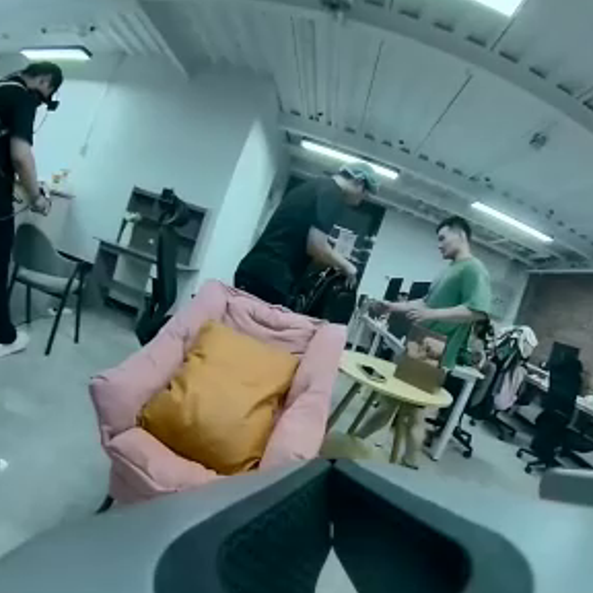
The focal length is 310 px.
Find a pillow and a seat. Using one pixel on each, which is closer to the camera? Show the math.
Pillow: pixel (217, 410), depth ≈ 81.8 cm
Seat: pixel (38, 264), depth ≈ 150.6 cm
Compare the depths: 81.8 < 150.6
Closer to the camera: pillow
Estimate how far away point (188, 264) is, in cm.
277.7
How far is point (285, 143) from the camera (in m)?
4.115
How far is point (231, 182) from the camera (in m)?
2.874
